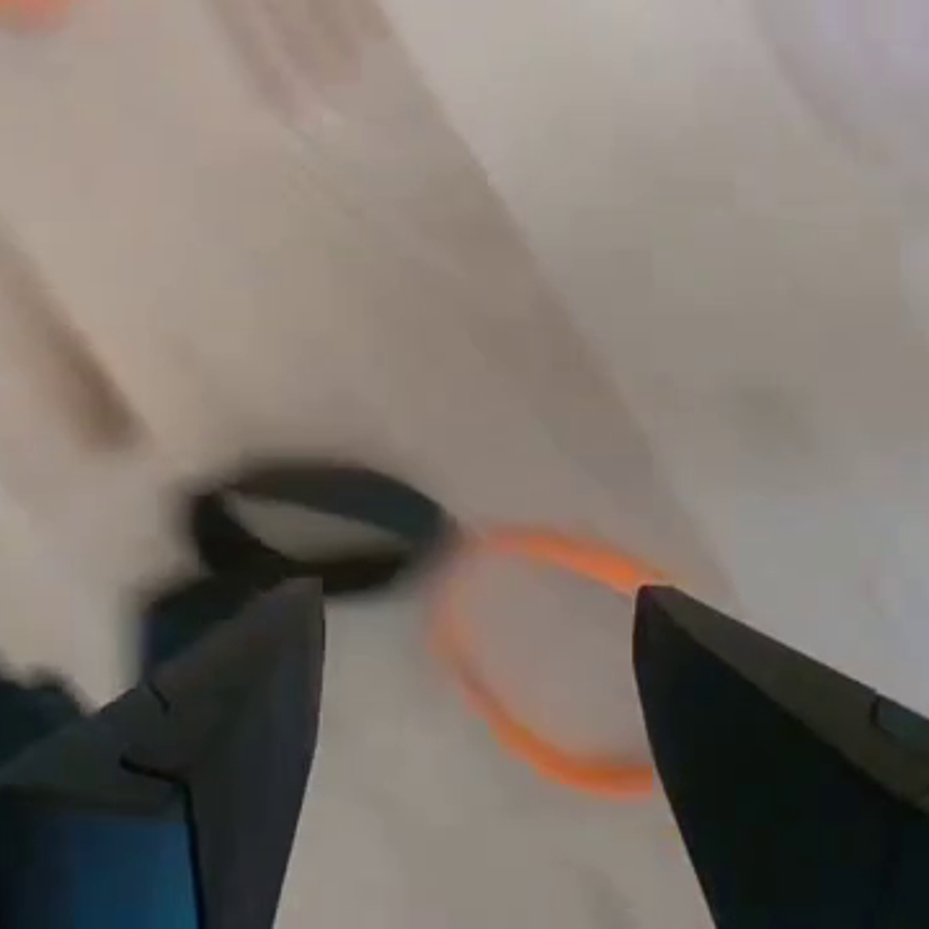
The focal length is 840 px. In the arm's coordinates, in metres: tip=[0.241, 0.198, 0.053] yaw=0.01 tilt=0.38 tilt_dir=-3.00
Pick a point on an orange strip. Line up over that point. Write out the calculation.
Orange strip: pixel (615, 778)
Spot straight below the gripper: (577, 459)
Gap right in the picture ≈ 0.014 m
Gap up in the picture ≈ -0.071 m
Picture right, in the arm's axes = (cos(yaw), sin(yaw)) = (cos(0.01), sin(0.01)) = (1.000, 0.010)
Picture up, in the arm's axes = (-sin(yaw), cos(yaw)) = (-0.010, 1.000)
Move = gap right * picture right + gap up * picture up = 0.014 * (1.000, 0.010) + (-0.071) * (-0.010, 1.000) = (0.015, -0.071) m
New position = tip + move = (0.241, 0.198) + (0.015, -0.071) = (0.256, 0.127) m
Distance to move = sqrt(0.015^2 + (-0.071)^2) = 0.073 m
Lined up already (within 0.02 m)? 0.073 >= 0.02, so no
